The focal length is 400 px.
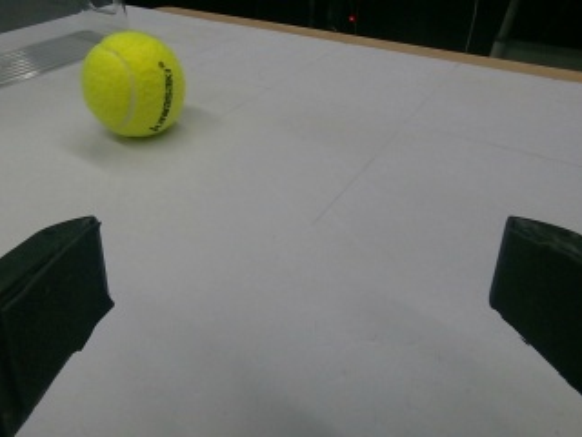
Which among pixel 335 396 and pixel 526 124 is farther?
pixel 526 124

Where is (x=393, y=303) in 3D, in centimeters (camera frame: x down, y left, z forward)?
(3.5, -4.2, 16.6)

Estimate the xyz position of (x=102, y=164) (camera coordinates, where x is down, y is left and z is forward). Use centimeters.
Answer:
(-3.4, 11.9, 24.0)

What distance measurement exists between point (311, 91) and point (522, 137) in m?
0.158

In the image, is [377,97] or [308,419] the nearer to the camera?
[308,419]

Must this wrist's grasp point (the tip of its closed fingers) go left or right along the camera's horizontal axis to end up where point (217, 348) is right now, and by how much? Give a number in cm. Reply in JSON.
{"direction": "left", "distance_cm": 2.9}

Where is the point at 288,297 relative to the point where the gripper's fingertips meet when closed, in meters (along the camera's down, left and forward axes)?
(0.025, 0.003, 0.053)

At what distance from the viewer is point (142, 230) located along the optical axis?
0.195 metres

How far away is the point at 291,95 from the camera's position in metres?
0.325

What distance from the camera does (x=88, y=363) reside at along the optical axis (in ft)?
0.458

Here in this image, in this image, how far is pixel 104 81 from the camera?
0.745 feet

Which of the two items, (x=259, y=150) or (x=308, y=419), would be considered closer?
(x=308, y=419)

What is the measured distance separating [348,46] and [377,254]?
311 millimetres

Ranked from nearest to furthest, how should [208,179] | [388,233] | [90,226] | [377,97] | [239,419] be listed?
1. [90,226]
2. [239,419]
3. [388,233]
4. [208,179]
5. [377,97]

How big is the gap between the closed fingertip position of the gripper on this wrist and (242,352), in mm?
56

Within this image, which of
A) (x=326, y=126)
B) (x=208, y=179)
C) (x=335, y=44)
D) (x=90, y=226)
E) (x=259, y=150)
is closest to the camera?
(x=90, y=226)

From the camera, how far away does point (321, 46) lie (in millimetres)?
426

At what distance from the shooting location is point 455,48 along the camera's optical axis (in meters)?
1.452

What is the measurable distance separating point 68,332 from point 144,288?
9.9cm

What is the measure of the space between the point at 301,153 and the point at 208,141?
0.064 meters

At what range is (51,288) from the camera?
6.6 centimetres

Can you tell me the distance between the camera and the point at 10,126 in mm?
277

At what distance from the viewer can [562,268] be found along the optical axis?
76mm

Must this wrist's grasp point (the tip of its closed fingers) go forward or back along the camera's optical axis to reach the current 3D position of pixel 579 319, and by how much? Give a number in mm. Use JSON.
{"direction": "back", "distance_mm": 39}

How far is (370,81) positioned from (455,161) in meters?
0.134

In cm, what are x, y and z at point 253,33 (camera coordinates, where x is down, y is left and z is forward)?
(-21.8, 4.5, 46.4)

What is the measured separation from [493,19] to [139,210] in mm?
1494
